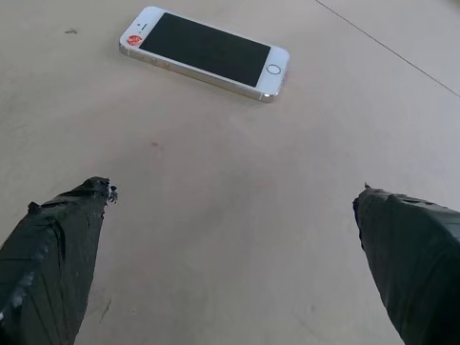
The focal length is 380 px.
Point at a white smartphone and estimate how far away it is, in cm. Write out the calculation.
Pixel: (231, 62)
Edges: (130, 27), (282, 78)
Size in pixels = √((282 − 130)² + (78 − 27)²) = 160 px
Physical size ≈ 11.0 cm
Distance = focal length × physical size ÷ size in pixels = 380 × 11.0 ÷ 160 = 26.1 cm
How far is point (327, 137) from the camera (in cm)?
22.4
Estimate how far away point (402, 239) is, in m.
0.08
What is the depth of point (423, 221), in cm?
7.2
